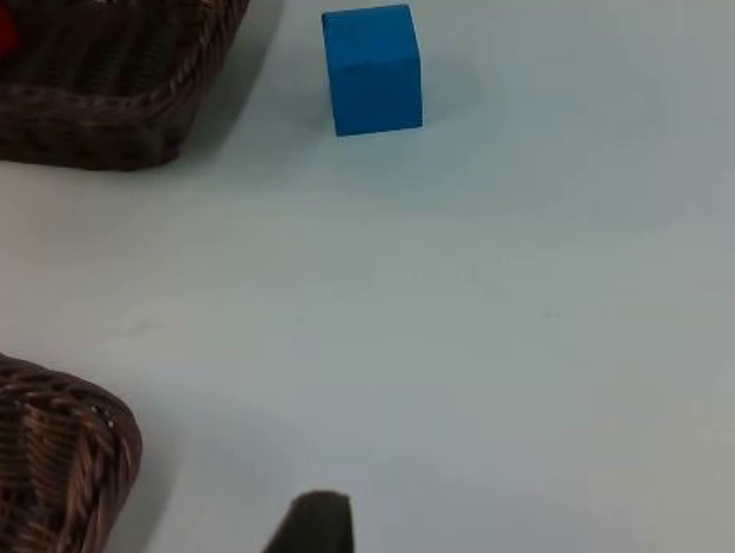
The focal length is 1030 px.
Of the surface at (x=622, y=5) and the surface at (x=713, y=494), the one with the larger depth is the surface at (x=622, y=5).
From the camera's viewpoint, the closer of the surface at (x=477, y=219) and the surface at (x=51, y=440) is the surface at (x=51, y=440).
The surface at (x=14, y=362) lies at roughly 41.4 cm from the camera.
